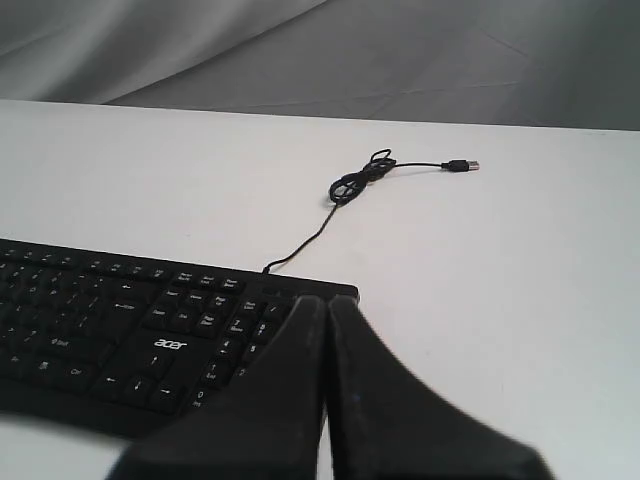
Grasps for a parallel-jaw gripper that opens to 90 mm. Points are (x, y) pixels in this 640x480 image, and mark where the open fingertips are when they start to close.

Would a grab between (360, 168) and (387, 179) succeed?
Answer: Yes

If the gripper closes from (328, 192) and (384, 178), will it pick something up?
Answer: No

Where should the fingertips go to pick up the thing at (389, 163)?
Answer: [[331, 178], [383, 192]]

